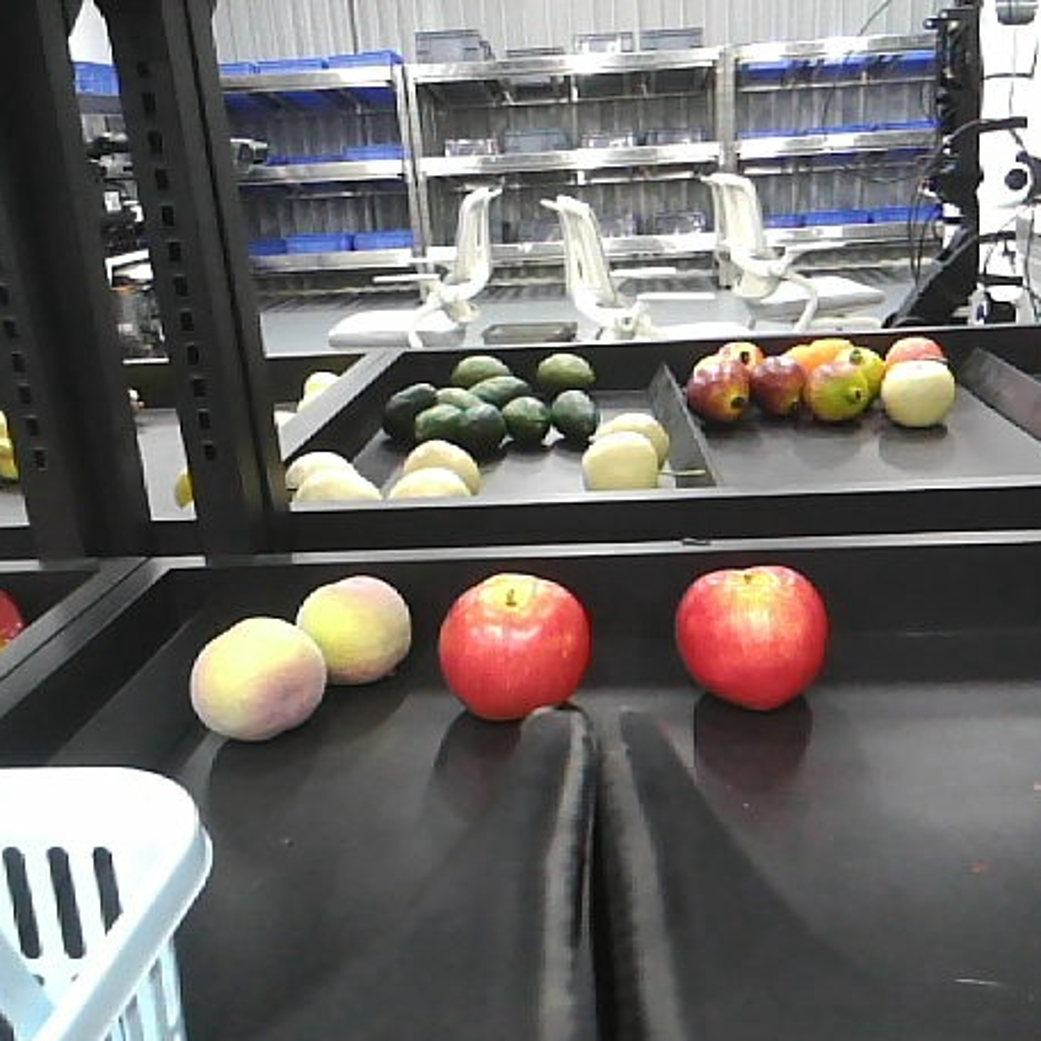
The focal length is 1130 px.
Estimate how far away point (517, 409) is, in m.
1.344
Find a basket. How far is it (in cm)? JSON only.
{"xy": [30, 891], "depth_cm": 41.1}
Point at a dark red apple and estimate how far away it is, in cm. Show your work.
Pixel: (749, 626)
Edges: (676, 638), (827, 638)
Size in the image = 827 - 676 = 151 px
True size ≈ 9.6 cm
Depth = focal length × true size / size in the image = 1130 × 9.6 / 151 = 71.8 cm
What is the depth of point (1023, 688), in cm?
74.2
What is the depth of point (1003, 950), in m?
0.510
